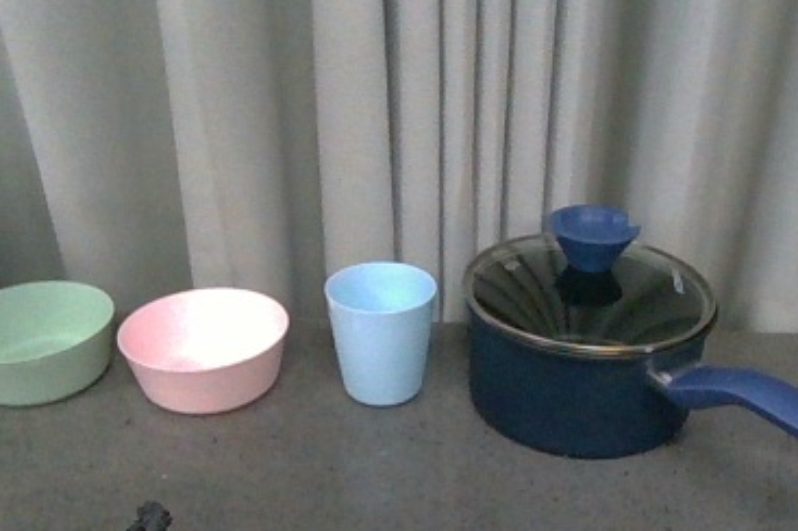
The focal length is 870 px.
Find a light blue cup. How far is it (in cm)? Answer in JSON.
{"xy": [372, 347], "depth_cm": 57.8}
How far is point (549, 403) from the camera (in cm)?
54.3
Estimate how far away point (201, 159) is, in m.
0.63
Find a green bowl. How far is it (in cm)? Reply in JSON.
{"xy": [1, 331], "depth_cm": 64.8}
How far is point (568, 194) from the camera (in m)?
0.65
